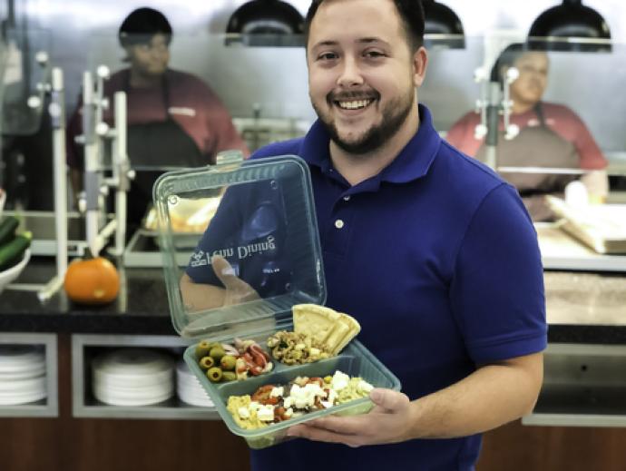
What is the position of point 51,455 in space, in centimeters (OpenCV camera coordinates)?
(-67, 56, 235)

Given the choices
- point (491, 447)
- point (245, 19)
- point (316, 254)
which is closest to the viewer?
point (316, 254)

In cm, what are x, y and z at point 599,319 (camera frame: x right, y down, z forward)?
(71, 21, 228)

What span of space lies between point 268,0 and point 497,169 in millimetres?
874

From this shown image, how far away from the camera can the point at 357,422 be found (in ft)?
4.06

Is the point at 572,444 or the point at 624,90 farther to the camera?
the point at 624,90

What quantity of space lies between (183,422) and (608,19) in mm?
2708

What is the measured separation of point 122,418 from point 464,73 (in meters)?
1.42

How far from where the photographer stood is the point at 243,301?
5.02ft

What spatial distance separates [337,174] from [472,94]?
1.43m

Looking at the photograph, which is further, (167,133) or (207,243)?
(167,133)

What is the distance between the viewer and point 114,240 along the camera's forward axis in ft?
9.37

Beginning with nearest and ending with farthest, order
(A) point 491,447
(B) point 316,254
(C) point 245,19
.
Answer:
(B) point 316,254 < (A) point 491,447 < (C) point 245,19

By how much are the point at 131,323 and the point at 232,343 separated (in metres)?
0.85

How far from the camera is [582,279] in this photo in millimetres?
2625

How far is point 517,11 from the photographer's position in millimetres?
3977

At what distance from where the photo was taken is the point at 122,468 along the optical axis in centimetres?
237

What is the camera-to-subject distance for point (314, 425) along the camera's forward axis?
48.9 inches

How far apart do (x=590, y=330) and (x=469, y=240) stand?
998 mm

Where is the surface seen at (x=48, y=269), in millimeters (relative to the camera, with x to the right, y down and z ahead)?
(-768, 100, 2682)

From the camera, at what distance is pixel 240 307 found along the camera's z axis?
1.52 metres

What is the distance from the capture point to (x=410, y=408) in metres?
1.27

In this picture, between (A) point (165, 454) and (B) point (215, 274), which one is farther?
(A) point (165, 454)
